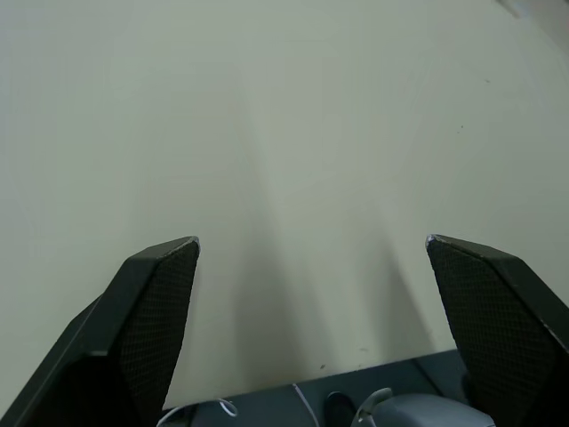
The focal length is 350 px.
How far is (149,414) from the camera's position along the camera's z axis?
6.7 cm

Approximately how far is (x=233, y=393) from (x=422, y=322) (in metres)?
0.065

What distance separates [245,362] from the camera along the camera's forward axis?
0.109m

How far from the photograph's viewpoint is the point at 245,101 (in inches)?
6.53

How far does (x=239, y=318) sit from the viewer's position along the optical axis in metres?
0.115

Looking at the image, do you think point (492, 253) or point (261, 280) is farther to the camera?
point (261, 280)

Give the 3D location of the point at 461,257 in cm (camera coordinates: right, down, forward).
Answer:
(4.1, 1.0, 8.1)

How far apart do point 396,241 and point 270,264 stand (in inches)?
1.87

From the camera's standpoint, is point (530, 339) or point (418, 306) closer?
point (530, 339)

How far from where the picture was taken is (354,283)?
123mm

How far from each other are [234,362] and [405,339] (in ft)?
0.183

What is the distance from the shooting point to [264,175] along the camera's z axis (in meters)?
0.145

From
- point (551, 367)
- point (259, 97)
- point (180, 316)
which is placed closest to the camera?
point (551, 367)

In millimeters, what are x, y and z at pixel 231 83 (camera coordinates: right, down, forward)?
(-26, -64, 172)

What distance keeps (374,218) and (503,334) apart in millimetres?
73

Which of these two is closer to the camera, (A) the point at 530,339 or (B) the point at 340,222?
(A) the point at 530,339

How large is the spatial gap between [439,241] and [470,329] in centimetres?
2.5

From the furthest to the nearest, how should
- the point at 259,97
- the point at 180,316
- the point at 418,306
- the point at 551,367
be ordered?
the point at 259,97 → the point at 418,306 → the point at 180,316 → the point at 551,367

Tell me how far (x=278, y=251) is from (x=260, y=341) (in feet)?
0.105

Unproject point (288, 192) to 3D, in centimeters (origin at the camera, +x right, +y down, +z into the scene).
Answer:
(0.2, -0.8, 14.1)

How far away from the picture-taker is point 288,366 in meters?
0.109

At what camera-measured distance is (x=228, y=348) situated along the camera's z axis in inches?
4.35

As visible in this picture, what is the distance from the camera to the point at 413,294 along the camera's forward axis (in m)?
0.121
